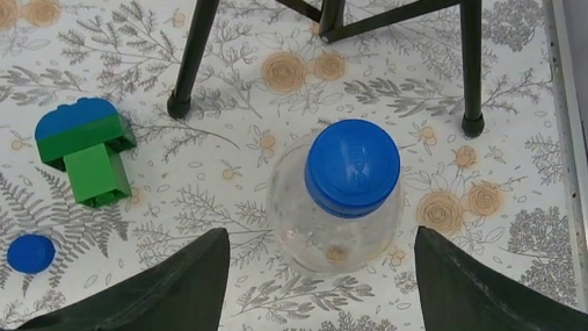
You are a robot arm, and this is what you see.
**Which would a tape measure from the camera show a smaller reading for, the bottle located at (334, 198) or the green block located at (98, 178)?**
The bottle

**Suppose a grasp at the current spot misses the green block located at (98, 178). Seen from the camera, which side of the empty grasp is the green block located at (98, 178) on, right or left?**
Left

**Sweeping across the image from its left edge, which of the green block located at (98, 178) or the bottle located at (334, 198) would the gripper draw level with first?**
The green block

